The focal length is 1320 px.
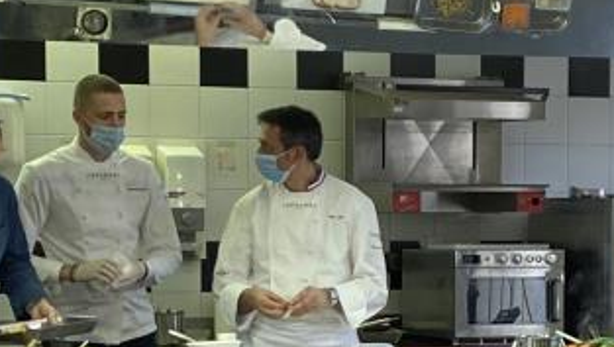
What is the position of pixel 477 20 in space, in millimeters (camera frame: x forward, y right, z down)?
(4131, 539, -484)

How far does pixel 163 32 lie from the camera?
3986mm

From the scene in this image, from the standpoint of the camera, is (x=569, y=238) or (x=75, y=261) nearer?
(x=75, y=261)

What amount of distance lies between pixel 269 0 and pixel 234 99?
2236mm

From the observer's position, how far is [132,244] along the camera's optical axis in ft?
17.3

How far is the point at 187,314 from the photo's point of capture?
6.11 metres

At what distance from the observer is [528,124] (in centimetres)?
661

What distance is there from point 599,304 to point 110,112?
2.45 meters

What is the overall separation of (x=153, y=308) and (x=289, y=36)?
7.16ft

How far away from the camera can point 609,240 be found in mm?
5961

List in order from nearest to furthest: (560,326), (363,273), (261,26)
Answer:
(261,26), (363,273), (560,326)

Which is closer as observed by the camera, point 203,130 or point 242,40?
point 242,40

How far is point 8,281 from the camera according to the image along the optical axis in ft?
14.8

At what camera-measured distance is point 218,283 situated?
16.6 ft

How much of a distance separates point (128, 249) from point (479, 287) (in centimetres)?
156

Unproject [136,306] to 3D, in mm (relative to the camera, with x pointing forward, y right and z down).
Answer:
(5217, -661, 518)

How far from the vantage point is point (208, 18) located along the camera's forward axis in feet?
12.9

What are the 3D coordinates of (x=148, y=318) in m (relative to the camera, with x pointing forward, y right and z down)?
(5.27, -0.62, 0.57)

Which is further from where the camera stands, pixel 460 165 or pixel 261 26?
pixel 460 165

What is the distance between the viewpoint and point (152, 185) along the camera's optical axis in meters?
5.36

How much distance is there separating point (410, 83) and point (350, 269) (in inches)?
41.9

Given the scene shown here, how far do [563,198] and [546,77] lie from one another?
652 mm

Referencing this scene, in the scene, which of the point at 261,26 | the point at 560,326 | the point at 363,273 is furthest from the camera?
the point at 560,326
